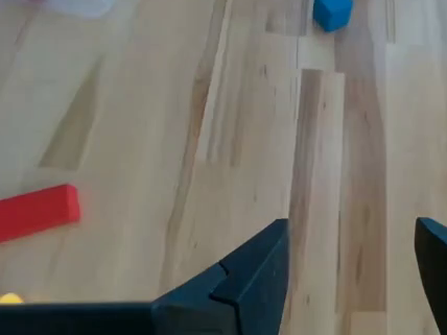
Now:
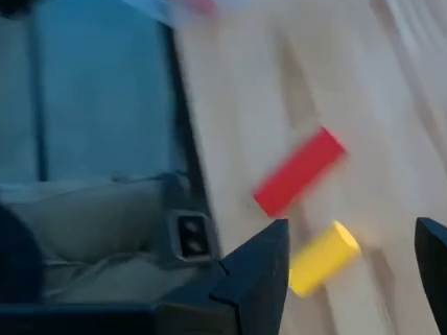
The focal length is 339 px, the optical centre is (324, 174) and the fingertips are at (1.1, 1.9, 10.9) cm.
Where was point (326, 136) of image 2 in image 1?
[69, 191]
